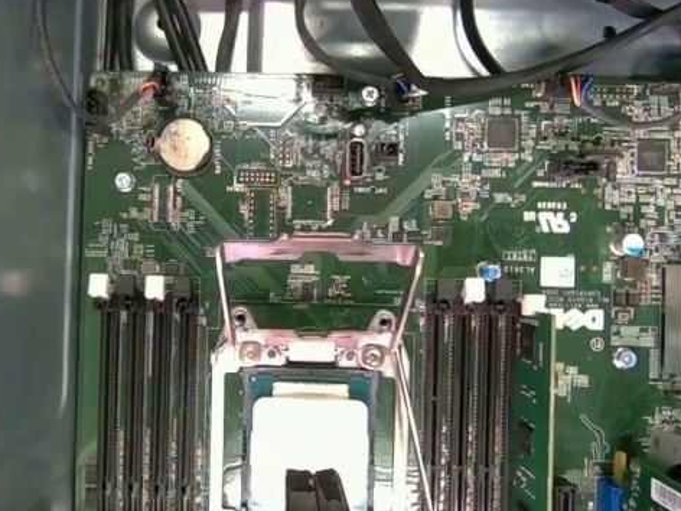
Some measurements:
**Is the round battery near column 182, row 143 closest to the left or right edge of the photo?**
left

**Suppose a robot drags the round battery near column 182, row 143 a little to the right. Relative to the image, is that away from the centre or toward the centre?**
toward the centre

